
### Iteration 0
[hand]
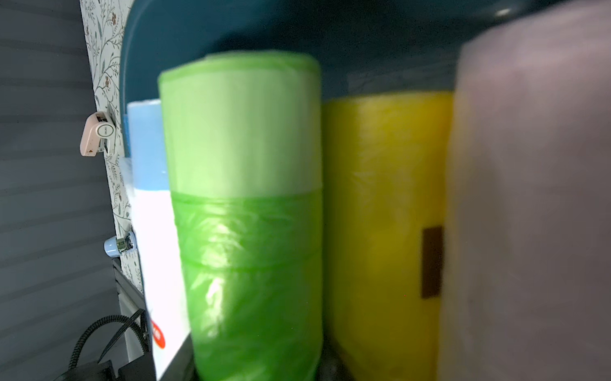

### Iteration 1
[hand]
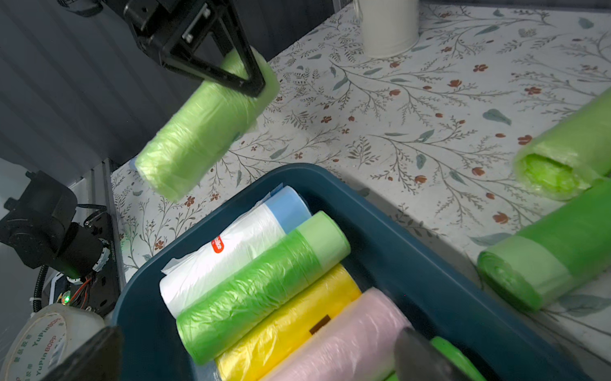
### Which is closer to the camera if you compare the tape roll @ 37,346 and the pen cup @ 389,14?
tape roll

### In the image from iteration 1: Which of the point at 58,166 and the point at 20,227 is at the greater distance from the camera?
point at 58,166

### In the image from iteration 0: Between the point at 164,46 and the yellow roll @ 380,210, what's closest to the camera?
yellow roll @ 380,210

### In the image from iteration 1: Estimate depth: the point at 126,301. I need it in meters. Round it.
0.25

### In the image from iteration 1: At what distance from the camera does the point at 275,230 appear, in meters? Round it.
0.24

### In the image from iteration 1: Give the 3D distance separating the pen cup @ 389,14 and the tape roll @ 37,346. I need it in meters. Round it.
0.64

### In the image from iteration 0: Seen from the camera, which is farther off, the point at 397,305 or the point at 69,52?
point at 69,52

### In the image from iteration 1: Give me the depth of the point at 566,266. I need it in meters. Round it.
0.22

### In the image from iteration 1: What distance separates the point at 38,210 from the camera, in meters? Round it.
0.29

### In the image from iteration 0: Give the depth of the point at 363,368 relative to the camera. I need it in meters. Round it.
0.09

